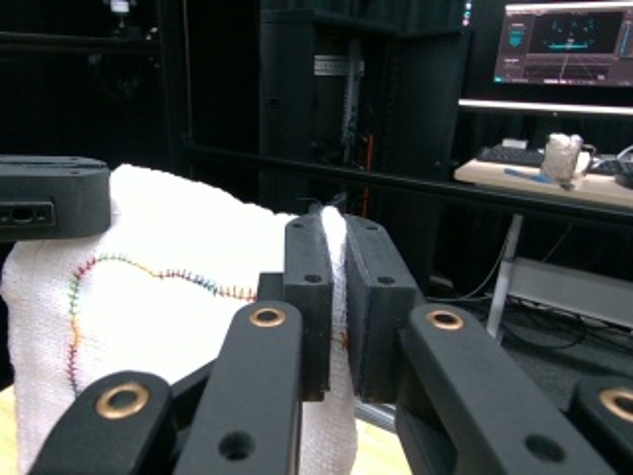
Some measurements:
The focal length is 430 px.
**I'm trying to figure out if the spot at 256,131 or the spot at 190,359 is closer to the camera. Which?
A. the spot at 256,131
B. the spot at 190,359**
B

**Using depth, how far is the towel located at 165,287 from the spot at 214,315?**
1.8 cm.

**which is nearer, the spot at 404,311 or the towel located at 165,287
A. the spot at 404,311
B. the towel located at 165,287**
A

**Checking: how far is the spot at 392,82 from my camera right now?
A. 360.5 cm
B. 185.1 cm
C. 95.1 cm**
B

